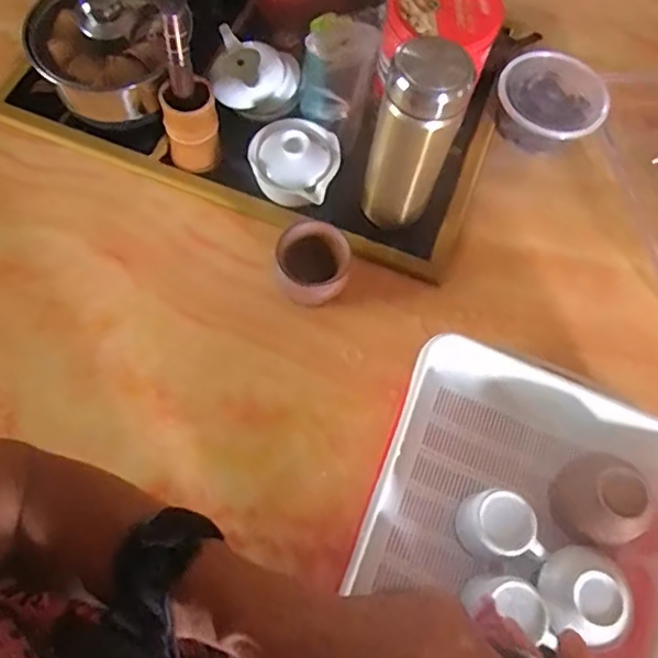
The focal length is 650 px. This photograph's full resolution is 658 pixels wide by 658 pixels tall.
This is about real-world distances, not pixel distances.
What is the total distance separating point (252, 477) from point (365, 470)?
95 millimetres

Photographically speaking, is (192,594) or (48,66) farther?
(48,66)

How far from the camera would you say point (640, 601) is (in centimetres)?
53.1

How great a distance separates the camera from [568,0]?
0.798 metres

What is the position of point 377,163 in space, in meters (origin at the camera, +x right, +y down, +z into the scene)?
(0.043, -0.153, 0.580)

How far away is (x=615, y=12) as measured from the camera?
794 mm

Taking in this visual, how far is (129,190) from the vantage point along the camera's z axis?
0.607m

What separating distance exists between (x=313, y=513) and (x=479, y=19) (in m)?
0.445

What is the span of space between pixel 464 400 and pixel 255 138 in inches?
12.20

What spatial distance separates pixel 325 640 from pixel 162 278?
1.293 feet

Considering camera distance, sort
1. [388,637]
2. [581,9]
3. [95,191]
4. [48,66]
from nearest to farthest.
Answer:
[388,637], [48,66], [95,191], [581,9]

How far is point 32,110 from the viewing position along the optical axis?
622 mm

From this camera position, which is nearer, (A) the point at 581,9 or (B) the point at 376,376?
(B) the point at 376,376

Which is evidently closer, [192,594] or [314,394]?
[192,594]

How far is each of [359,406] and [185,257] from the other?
21.6 cm

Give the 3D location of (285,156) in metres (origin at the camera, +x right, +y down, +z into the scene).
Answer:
(-0.041, -0.161, 0.582)

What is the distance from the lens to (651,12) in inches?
30.87

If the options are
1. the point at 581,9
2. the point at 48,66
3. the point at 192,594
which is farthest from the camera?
the point at 581,9

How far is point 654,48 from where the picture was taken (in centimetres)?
80.2

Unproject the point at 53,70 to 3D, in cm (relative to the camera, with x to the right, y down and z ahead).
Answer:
(-24.6, -23.1, 54.2)

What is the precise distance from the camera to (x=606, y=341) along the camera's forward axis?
63.4 cm

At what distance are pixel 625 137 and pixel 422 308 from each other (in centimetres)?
30.8

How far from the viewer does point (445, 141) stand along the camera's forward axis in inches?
21.55
